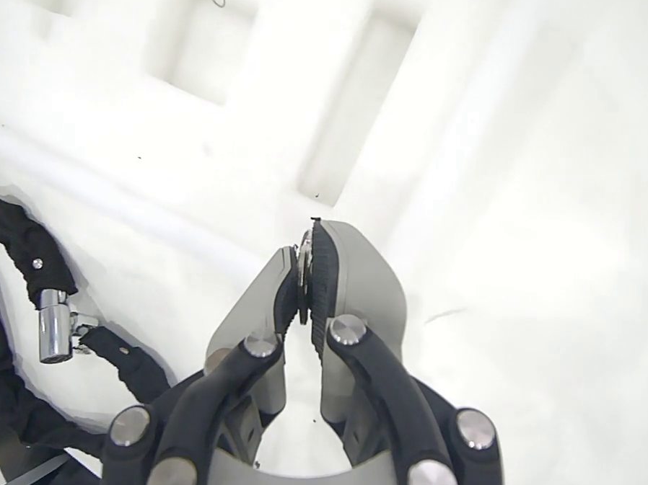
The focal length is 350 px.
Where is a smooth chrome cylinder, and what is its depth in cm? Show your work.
Position in the image: (55, 310)
Edge pixels: (54, 289), (55, 362)
Span in pixels = √((55 - 54)² + (362 - 289)²) = 73 px
Real span ≈ 4.8 cm
Distance from the camera = focal length · real span / span in pixels = 350 · 4.8 / 73 = 23.0 cm
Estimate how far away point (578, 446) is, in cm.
21.1
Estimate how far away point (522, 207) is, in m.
0.187
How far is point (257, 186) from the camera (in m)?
0.179
